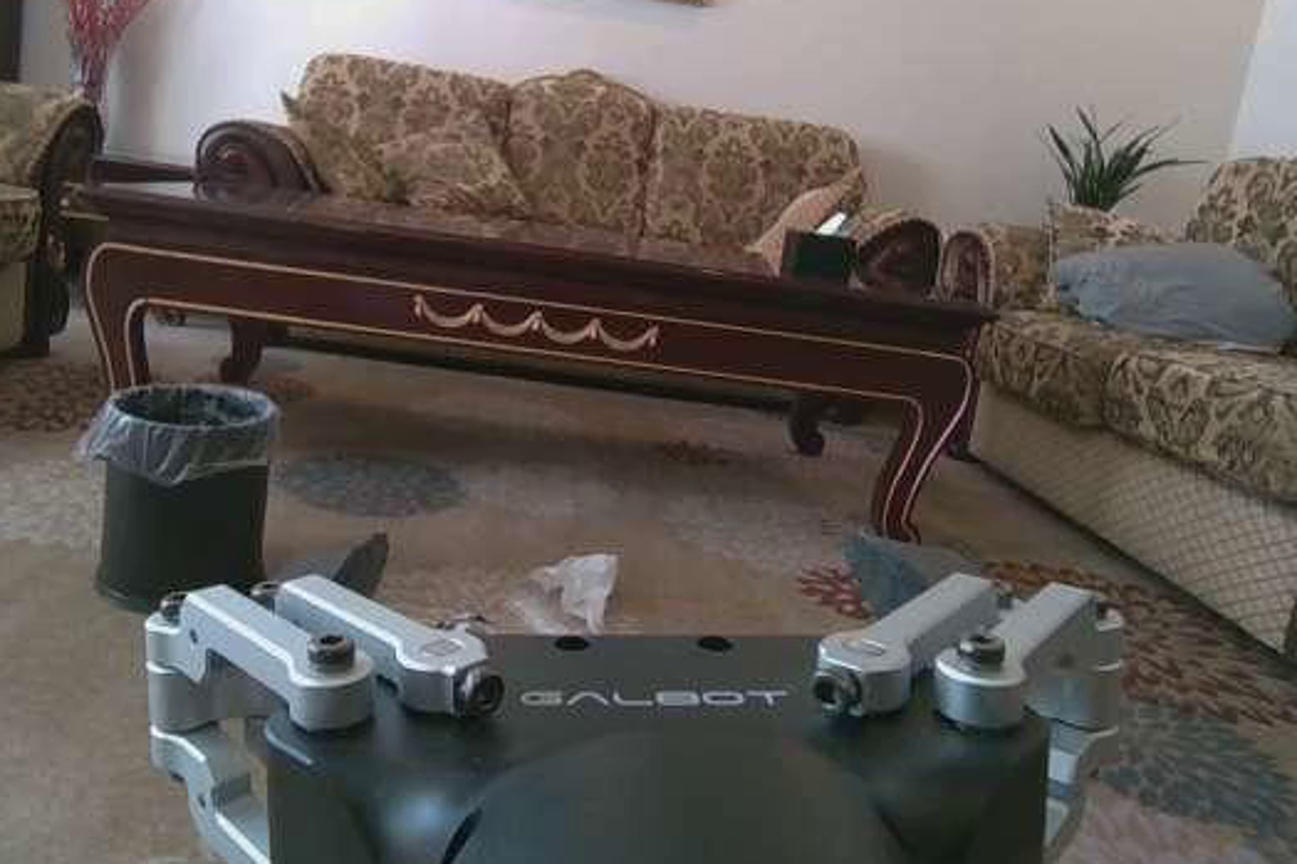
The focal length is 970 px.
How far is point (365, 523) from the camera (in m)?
1.66
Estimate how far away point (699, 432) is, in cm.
264.4
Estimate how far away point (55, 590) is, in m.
1.30
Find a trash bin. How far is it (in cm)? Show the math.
Location: (184, 446)
Edges: (105, 497), (266, 497)
Size in the image = 266 - 105 = 161 px
Physical size ≈ 20.3 cm
Depth = focal length · physical size / size in the image = 970 · 20.3 / 161 = 122.3 cm
